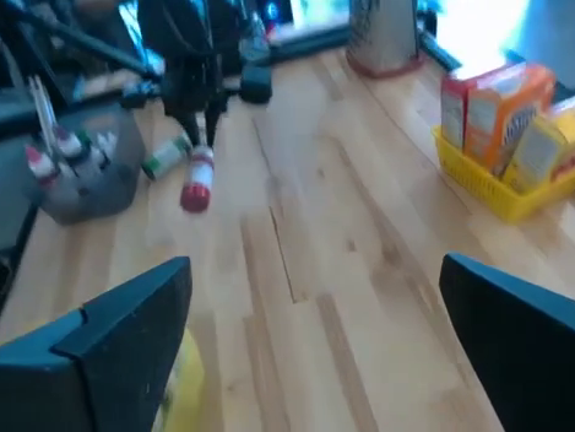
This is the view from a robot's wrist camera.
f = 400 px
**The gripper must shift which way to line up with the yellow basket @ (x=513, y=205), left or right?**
Right

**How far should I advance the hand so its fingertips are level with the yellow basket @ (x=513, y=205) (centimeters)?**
30.3 cm

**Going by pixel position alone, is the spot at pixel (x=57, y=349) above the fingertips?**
No

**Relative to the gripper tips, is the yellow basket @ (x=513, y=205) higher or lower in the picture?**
Higher

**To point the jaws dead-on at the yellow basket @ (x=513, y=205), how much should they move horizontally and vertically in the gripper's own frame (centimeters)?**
Right 23.0 cm, down 9.2 cm

